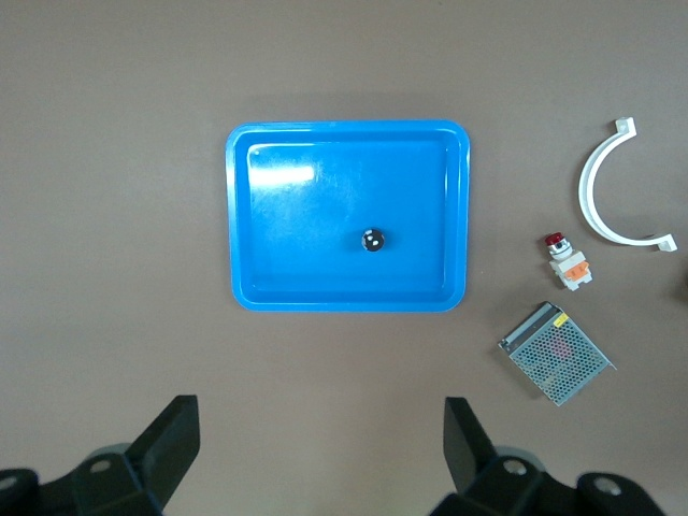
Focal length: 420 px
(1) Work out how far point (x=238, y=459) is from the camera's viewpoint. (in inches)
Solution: 26.7
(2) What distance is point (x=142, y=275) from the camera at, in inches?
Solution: 25.0
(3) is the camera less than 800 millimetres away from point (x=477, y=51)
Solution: yes
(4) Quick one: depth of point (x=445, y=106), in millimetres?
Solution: 586
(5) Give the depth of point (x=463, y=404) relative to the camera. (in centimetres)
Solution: 14.2
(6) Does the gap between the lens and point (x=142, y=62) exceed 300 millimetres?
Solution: yes
